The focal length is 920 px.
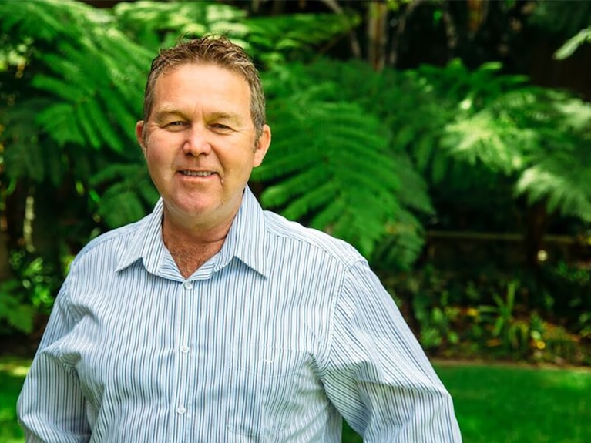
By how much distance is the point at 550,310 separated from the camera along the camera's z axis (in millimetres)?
6781

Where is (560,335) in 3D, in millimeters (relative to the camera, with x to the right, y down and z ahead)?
(1779, 765, 6160)

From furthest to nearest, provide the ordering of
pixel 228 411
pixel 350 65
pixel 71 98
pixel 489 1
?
pixel 489 1, pixel 350 65, pixel 71 98, pixel 228 411

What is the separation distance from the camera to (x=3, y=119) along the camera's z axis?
5.52 metres

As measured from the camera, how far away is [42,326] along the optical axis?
619cm

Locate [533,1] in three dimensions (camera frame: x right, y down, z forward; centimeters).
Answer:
(196, -181, 755)

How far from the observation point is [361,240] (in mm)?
4583

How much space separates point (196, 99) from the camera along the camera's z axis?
170cm

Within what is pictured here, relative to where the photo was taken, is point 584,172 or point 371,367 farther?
point 584,172

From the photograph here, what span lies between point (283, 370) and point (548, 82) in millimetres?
7802

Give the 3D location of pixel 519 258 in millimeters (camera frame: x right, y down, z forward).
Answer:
(1878, 310, 7691)

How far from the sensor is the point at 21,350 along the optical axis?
591 cm

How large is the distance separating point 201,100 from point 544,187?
4054mm

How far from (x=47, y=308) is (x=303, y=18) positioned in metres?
2.70

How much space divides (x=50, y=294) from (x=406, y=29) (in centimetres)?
387

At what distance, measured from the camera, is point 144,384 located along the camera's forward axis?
5.63 feet

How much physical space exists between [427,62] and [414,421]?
7.15 meters

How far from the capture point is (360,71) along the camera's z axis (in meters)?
6.08

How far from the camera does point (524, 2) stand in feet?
27.4

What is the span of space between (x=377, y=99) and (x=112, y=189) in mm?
1819

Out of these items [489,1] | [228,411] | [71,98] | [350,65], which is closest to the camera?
[228,411]

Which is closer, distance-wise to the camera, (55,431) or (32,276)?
(55,431)

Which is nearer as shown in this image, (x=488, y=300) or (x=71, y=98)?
(x=71, y=98)
